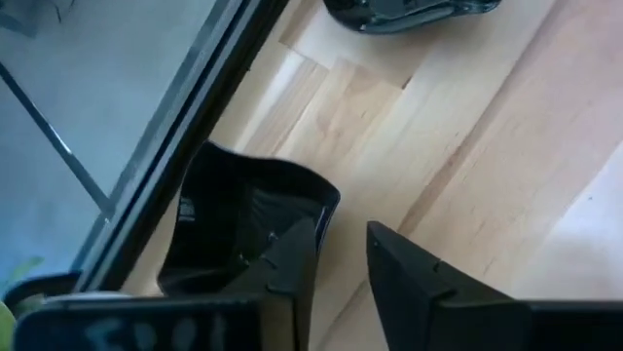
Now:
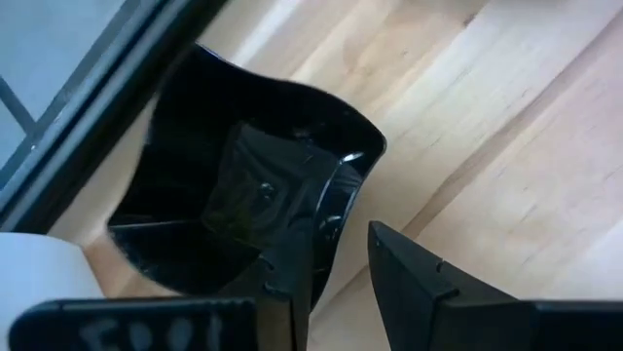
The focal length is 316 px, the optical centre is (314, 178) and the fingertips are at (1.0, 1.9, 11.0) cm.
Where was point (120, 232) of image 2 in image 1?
[167, 284]
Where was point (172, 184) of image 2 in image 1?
[201, 243]
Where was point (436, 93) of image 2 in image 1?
[390, 143]
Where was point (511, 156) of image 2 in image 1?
[456, 186]
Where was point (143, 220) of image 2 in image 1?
[185, 272]
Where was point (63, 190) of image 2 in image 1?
[128, 256]
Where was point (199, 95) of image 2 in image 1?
[212, 174]
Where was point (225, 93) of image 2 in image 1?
[230, 170]
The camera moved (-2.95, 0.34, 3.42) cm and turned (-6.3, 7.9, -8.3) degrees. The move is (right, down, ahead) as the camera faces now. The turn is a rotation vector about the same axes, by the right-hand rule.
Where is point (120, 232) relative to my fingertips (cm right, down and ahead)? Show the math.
Match in image 1: (167, 284)
Lens distortion: small
With the camera's turn undone = (167, 284) rotated by (6.3, -7.9, 8.3) degrees = (103, 227)
Parallax in x = 103 - 120 = -17 px
Pixels from centre = 103 - 314 = -211 px
Depth = (focal length * move right - pixels from centre * move ahead) / parallax = (316 * (-2.95) - (-211) * 3.42) / (-17) = (-932.2 - (-721.62)) / (-17) = -210.58 / (-17) = 12.4 cm
Right of the camera = (x - centre x) * depth / focal length = (120 - 314) * 12.4 / 316 = -7.6 cm
Down from the camera = (y - centre y) * depth / focal length = (232 - 178) * 12.4 / 316 = 2.1 cm
From the fingertips = (right, down, depth) - fingertips = (-7.6, 2.1, 12.4) - (1.0, 1.9, 11.0) = (-8.6, 0.2, 1.4) cm
Between the fingers? no
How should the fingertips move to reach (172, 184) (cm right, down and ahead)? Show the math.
Match in image 1: (201, 243)
Lens distortion: small
With the camera's turn undone = (201, 243) rotated by (6.3, -7.9, 8.3) degrees = (145, 190)
Parallax in x = 145 - 172 = -27 px
Pixels from centre = 145 - 314 = -169 px
Depth = (focal length * move right - pixels from centre * move ahead) / parallax = (316 * (-2.95) - (-169) * 3.42) / (-27) = (-932.2 - (-577.98)) / (-27) = -354.22 / (-27) = 13.1 cm
Right of the camera = (x - centre x) * depth / focal length = (172 - 314) * 13.1 / 316 = -5.9 cm
Down from the camera = (y - centre y) * depth / focal length = (184 - 178) * 13.1 / 316 = 0.2 cm
From the fingertips = (right, down, depth) - fingertips = (-5.9, 0.2, 13.1) - (1.0, 1.9, 11.0) = (-6.9, -1.7, 2.1) cm
Between the fingers? no
